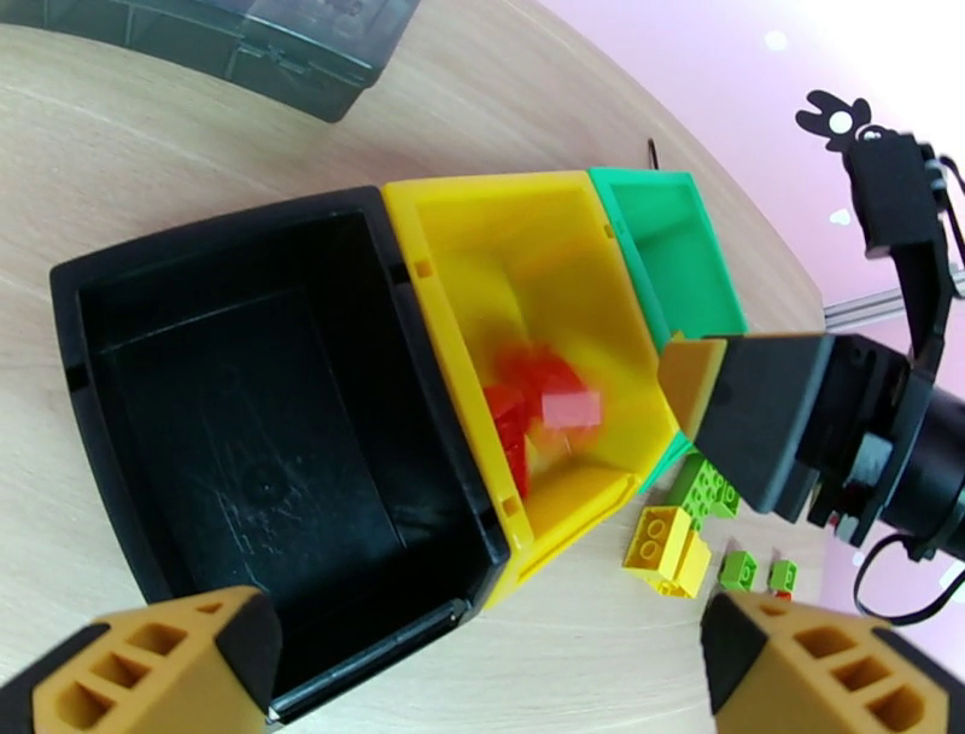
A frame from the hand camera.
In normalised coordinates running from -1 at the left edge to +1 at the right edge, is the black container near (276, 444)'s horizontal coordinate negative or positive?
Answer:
negative
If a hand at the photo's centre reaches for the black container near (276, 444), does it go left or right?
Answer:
left
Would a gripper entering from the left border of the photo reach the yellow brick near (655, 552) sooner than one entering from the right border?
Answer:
no
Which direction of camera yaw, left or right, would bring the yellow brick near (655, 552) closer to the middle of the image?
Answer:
right
